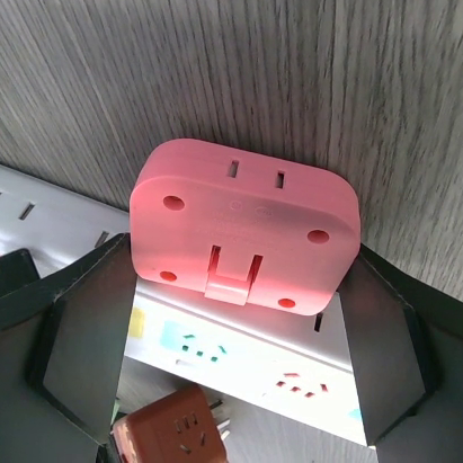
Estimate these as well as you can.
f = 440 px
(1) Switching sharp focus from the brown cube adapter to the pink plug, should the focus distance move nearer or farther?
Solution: nearer
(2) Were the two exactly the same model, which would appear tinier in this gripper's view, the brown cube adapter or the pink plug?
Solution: the brown cube adapter
